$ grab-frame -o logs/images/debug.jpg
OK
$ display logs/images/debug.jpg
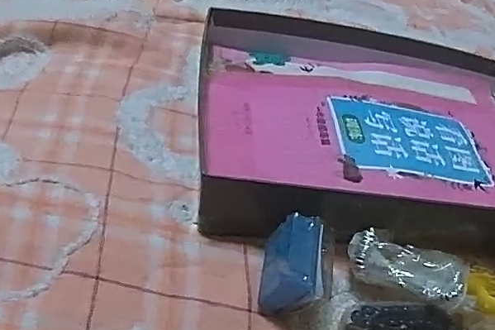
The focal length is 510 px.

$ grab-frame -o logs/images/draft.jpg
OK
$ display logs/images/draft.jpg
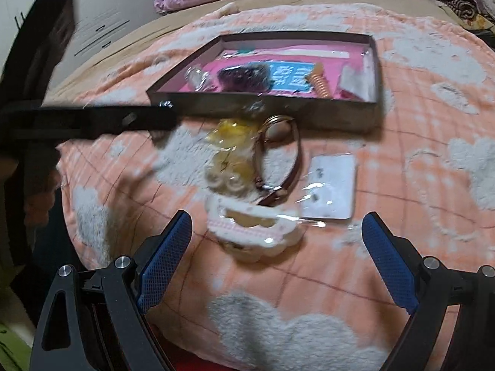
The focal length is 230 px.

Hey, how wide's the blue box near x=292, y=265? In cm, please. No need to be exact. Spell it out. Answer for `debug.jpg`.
three centimetres
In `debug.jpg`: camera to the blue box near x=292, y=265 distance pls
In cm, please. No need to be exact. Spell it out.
twenty-three centimetres
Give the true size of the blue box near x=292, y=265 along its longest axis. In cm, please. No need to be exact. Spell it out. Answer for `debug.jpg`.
five centimetres
